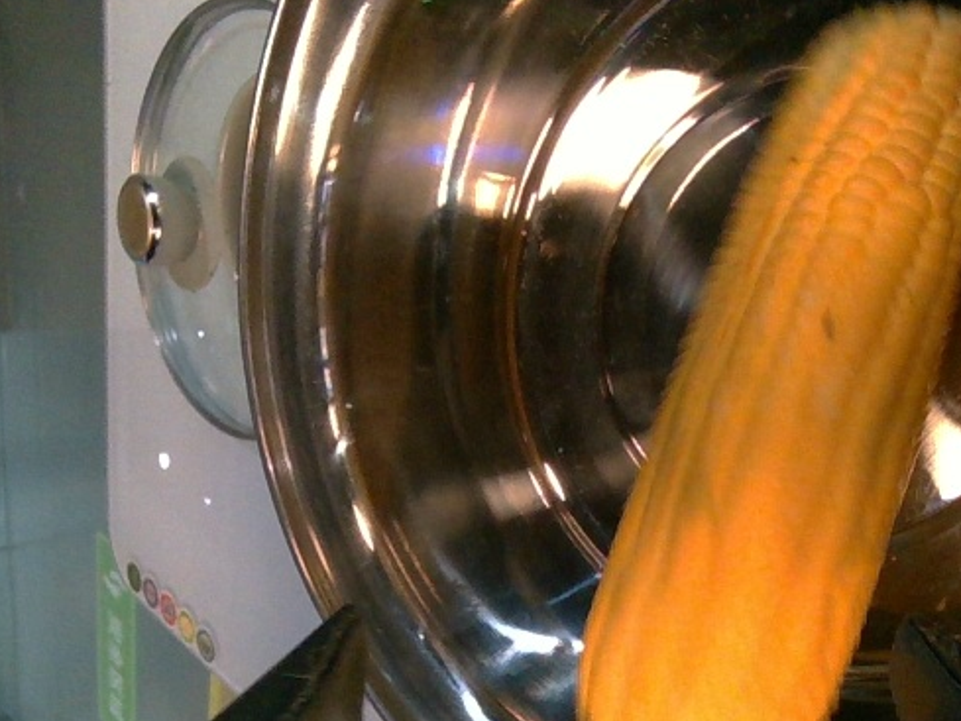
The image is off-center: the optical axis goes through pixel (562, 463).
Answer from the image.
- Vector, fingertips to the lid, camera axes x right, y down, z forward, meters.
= -0.203, -0.152, 0.308
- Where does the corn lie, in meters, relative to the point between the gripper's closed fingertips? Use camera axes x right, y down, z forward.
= 0.035, -0.032, 0.043
